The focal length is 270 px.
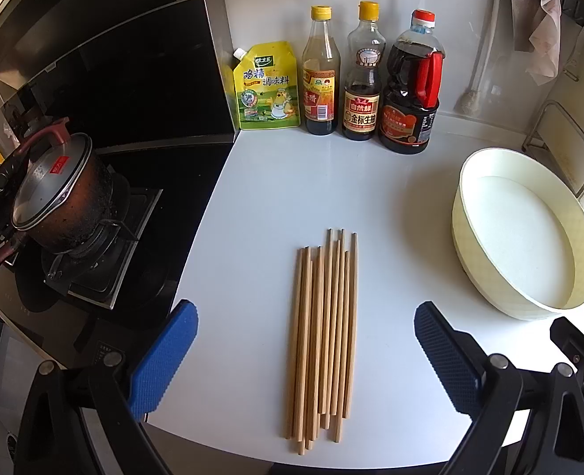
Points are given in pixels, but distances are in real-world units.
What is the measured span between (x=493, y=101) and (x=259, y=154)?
0.505 meters

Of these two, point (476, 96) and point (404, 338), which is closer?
point (404, 338)

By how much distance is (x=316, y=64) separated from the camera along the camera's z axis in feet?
1.239

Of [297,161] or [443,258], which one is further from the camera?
[297,161]

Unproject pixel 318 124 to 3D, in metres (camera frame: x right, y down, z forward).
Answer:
(0.049, -0.210, 0.474)

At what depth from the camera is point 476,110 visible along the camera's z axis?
1.398ft

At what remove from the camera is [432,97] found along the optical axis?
0.346 metres

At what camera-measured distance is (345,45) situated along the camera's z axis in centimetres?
38.9

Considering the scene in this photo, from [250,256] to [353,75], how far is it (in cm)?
33.2

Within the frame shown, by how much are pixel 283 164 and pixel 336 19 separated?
0.284m

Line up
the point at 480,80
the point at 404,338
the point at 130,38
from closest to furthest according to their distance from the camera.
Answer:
the point at 404,338, the point at 130,38, the point at 480,80

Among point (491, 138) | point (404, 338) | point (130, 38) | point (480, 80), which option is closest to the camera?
point (404, 338)

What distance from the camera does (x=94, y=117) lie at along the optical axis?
0.476 m

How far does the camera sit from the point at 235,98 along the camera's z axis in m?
0.480

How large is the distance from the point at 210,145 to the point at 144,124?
0.572ft

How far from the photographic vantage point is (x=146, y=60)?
0.365 metres

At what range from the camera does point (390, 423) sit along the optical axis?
0.234m

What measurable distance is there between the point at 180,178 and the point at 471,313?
0.523 m

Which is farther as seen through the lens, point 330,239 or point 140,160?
point 140,160

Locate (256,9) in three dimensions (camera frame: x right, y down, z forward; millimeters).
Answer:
(-70, -401, 353)

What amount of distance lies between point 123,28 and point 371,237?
559 mm

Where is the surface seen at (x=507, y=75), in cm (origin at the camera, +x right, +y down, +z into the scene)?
(42.8, -32.2, 33.8)

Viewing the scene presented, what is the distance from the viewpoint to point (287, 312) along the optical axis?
1.050 feet
